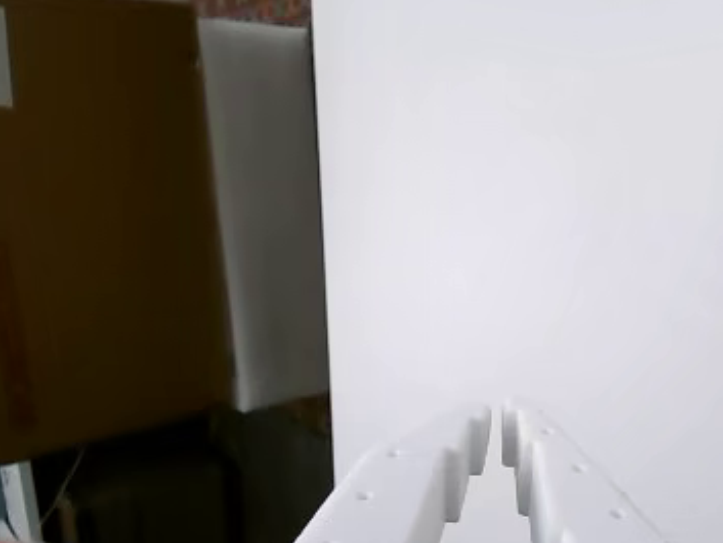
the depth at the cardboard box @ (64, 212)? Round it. The cardboard box @ (64, 212) sits about 74 cm away.
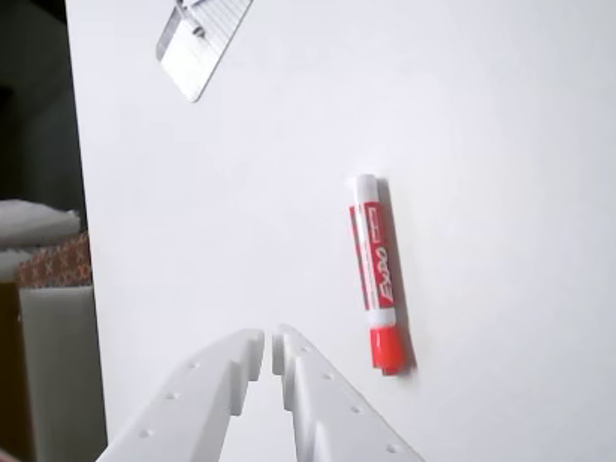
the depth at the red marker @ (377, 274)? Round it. The red marker @ (377, 274) sits about 31 cm away.
